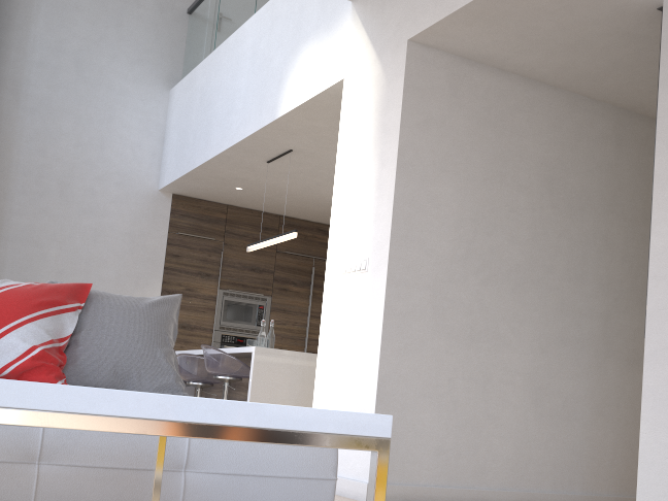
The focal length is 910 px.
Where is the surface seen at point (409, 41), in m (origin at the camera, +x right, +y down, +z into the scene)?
(0.42, -1.14, 5.09)

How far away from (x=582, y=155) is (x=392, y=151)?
4.33 feet

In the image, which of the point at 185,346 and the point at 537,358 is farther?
the point at 185,346

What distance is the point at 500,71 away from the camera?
5355mm

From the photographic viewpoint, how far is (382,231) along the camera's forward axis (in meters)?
4.97

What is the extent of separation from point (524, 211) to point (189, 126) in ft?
14.0

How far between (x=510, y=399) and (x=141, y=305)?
2.50 metres

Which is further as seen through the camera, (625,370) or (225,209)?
(225,209)

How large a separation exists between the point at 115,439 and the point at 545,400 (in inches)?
129

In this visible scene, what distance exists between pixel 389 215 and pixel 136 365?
2029 millimetres

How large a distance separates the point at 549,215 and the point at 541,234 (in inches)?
5.2

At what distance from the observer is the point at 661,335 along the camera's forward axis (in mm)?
3932

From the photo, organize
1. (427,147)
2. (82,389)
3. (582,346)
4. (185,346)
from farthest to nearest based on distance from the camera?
1. (185,346)
2. (582,346)
3. (427,147)
4. (82,389)

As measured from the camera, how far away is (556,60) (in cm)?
515

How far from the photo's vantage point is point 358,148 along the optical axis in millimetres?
5407

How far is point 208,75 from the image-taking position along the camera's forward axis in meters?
8.36

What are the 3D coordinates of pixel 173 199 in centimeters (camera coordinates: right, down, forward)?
(-163, -51, 939)

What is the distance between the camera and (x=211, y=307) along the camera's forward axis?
31.0 ft

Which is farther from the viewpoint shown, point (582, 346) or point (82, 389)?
point (582, 346)

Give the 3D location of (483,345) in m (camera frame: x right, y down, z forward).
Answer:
(0.84, 0.53, 5.09)

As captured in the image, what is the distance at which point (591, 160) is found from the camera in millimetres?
5605

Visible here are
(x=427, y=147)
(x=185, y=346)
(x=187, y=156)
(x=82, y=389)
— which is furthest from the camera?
(x=185, y=346)

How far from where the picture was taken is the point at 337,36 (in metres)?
5.94
